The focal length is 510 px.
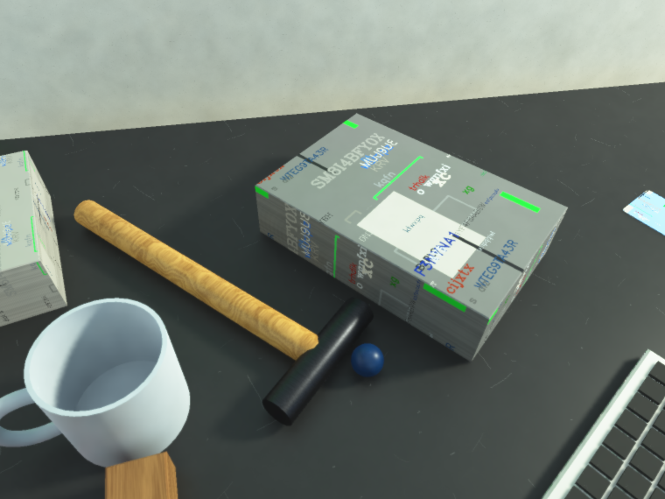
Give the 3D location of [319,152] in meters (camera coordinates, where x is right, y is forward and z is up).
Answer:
(-0.012, 0.490, 0.093)

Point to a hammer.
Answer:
(244, 312)

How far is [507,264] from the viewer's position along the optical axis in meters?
0.398

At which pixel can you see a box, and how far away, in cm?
[410, 228], 42.2 cm

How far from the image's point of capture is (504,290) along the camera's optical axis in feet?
1.248

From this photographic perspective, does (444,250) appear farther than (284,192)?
No

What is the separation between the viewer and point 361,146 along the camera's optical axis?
499 millimetres

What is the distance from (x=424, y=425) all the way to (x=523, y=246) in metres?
0.163

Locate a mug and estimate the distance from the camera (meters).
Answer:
(98, 376), 0.385 meters

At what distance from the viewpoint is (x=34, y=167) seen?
49.1cm

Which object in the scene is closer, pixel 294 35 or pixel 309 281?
pixel 309 281

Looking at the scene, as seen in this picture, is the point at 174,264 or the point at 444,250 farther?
the point at 174,264

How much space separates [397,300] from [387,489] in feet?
0.473

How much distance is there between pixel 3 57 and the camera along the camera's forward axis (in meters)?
0.581

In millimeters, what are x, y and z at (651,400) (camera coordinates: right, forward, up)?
(233, 371, -110)

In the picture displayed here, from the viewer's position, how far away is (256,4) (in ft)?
1.946

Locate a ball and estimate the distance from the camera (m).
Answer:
(367, 360), 0.378 m

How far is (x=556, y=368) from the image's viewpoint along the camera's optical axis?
1.324 ft

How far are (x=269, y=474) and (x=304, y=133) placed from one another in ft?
1.305

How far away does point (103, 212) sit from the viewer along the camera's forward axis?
47.7 cm

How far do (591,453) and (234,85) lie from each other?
0.559m
